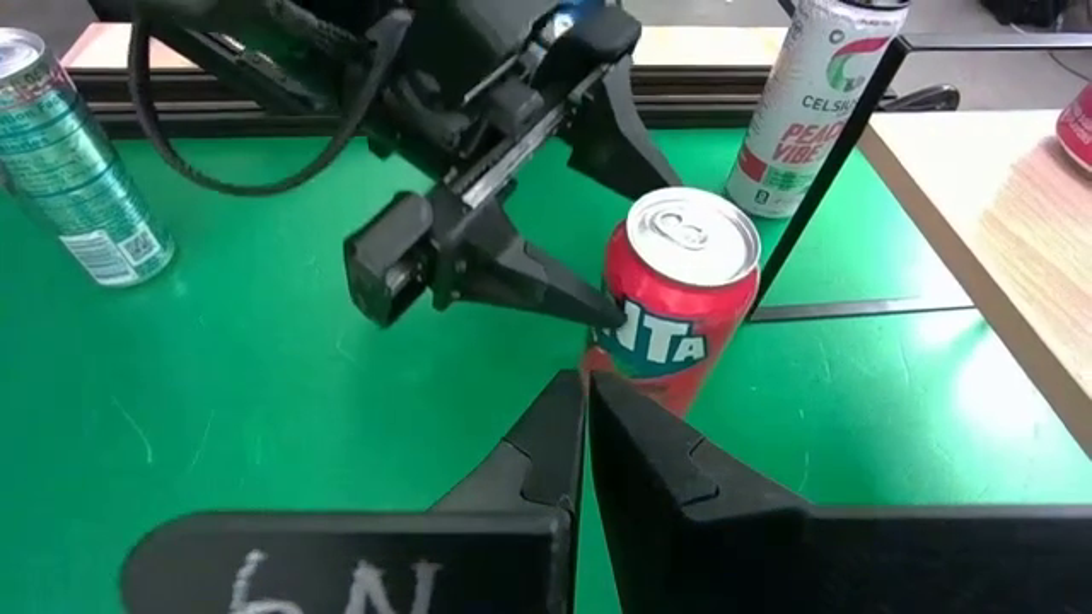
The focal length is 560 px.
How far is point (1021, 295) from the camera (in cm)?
17.9
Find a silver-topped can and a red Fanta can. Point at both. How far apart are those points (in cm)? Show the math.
Silver-topped can: at (65, 178), depth ≈ 27.5 cm
Red Fanta can: at (679, 278), depth ≈ 20.7 cm
Difference across the image ≈ 29.6 cm
Depth difference = 27.5 - 20.7 = 6.8 cm
Straight-line distance = √(difference across the image² + depth difference²) = √(29.6² + 6.8²) = 30.4 cm
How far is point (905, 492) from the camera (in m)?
0.289
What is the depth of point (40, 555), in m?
0.244
